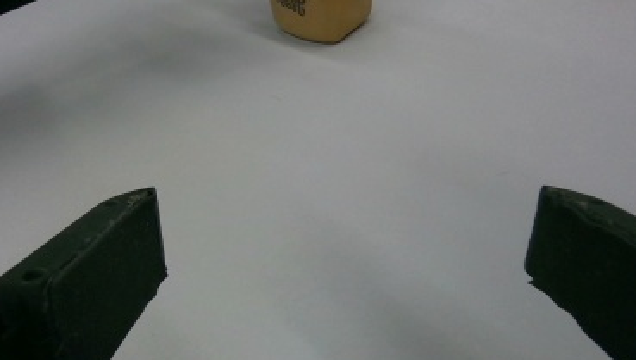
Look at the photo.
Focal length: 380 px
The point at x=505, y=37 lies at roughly 270 millimeters from the camera.
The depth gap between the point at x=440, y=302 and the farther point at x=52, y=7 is 301 millimeters.
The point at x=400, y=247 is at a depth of 172 millimeters.
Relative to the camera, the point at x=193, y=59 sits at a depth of 316 millimeters.
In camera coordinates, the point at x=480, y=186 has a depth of 188 millimeters.
